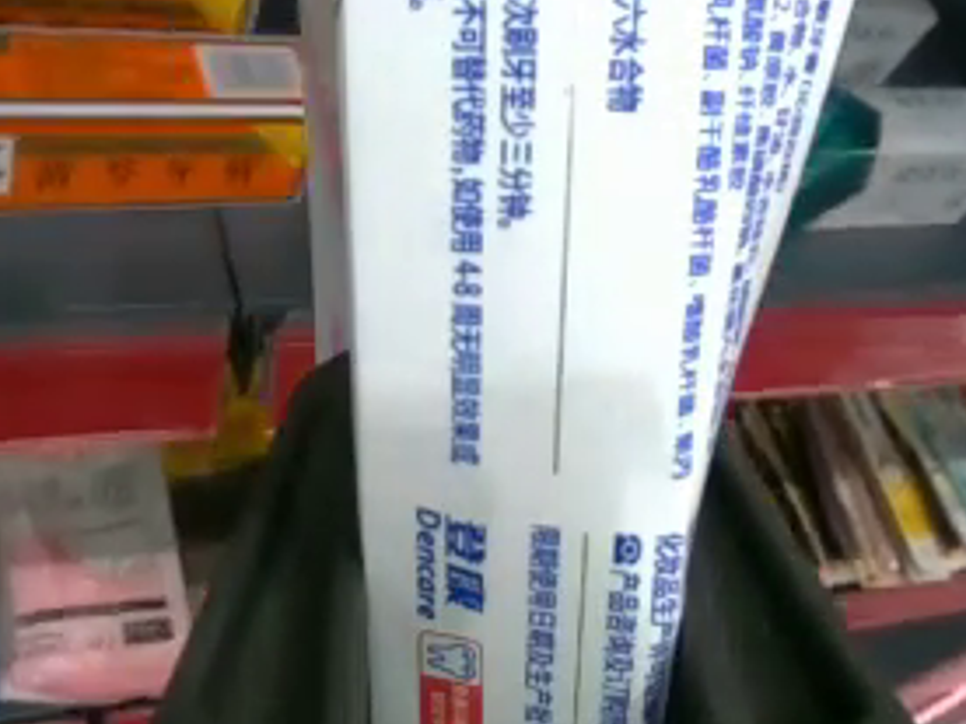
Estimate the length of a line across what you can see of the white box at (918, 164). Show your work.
True span ≈ 6.1 cm
Endpoints: (918, 89), (918, 225)
Apparent span = 225 - 89 = 136 px
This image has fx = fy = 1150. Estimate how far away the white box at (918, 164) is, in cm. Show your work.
Distance = focal length · true span / apparent span = 1150 · 6.1 / 136 = 51.6 cm
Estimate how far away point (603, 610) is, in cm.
8.3
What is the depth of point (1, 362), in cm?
34.8
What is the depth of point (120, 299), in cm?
36.6
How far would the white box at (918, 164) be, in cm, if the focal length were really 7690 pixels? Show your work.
Distance = focal length · true span / apparent span = 7690 · 6.1 / 136 = 344.9 cm
